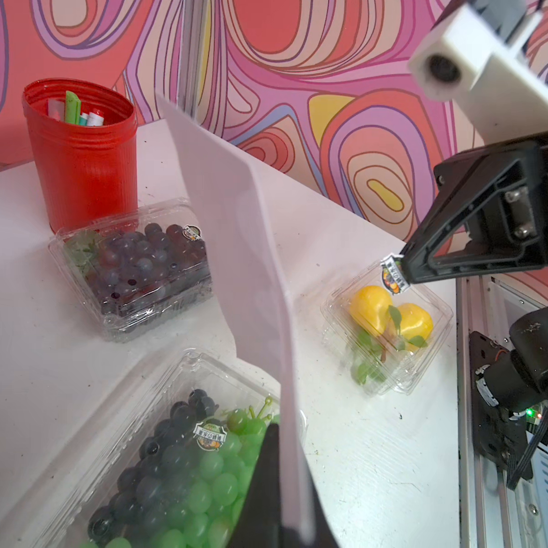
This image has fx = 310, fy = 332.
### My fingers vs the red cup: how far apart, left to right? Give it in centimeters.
20.6 left

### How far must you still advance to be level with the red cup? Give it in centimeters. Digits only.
27.6

